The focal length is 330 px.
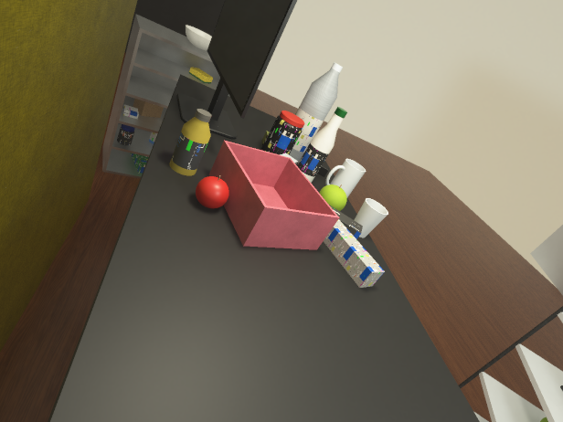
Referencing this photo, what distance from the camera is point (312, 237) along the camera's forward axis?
0.664 metres

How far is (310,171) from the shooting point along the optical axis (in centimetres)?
91.3

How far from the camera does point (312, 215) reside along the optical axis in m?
0.618

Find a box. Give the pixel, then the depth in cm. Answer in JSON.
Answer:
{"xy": [353, 256], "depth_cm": 67.8}

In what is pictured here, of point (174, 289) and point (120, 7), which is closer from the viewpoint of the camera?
point (174, 289)

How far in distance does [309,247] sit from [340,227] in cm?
9.6

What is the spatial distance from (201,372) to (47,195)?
723mm

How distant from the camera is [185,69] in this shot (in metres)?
1.771

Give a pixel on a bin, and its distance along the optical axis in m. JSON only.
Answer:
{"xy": [274, 191], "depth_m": 0.825}

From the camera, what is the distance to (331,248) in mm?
723

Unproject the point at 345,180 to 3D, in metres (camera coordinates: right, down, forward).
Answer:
(0.184, -0.088, 0.948)

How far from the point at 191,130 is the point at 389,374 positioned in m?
0.547

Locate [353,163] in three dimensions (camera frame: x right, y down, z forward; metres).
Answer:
(0.214, -0.140, 0.988)

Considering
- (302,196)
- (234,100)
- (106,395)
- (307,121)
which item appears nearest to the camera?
(106,395)

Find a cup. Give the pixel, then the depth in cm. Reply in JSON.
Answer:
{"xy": [370, 216], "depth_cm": 81.7}

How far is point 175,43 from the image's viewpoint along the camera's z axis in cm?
148.1

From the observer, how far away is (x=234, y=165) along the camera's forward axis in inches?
25.62

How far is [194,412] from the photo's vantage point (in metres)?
0.335

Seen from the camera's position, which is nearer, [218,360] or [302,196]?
[218,360]

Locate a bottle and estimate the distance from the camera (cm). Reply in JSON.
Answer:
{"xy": [316, 108], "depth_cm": 98.5}

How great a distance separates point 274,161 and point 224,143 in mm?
140
